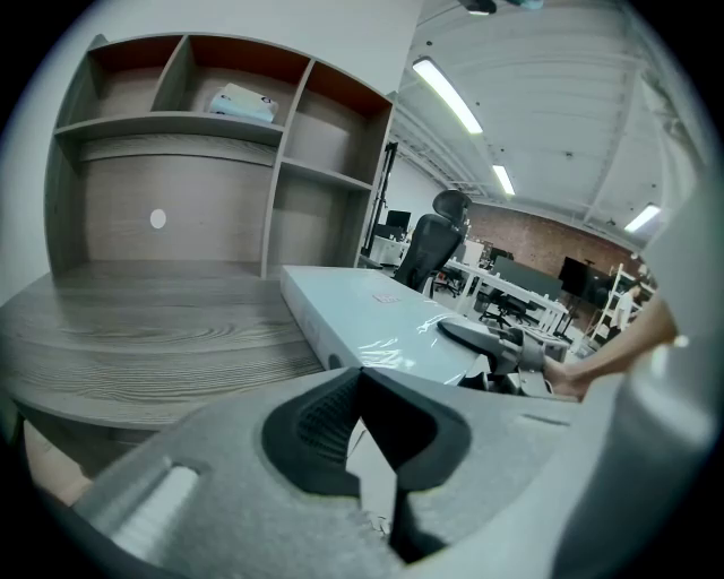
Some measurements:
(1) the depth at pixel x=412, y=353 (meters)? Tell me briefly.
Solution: Along the camera's viewing axis, pixel x=412, y=353 is 0.157 m out.
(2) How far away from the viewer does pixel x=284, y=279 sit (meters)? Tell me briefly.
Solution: Pixel x=284, y=279 is at a depth of 0.312 m.
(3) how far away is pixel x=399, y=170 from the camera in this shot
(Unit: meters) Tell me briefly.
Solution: Pixel x=399, y=170 sits 3.239 m from the camera.
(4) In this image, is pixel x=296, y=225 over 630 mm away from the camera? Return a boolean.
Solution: False
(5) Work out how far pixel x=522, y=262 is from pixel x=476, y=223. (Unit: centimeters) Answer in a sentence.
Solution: The vector from pixel x=522, y=262 to pixel x=476, y=223 has a length of 168.7 cm.
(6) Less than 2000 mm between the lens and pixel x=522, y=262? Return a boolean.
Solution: False
